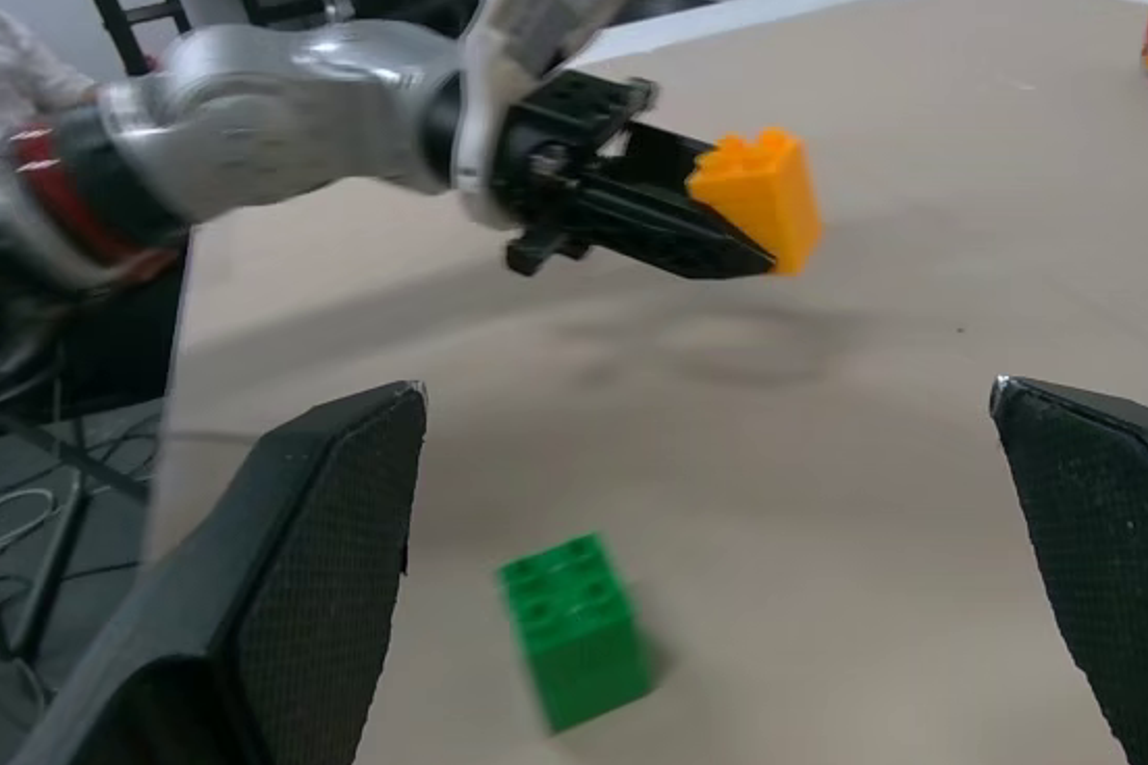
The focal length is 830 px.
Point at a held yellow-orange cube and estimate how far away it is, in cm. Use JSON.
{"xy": [755, 198], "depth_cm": 26.1}
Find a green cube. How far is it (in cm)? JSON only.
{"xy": [577, 630], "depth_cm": 20.2}
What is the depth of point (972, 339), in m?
0.33
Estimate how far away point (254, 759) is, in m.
0.06
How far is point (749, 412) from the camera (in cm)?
31.3
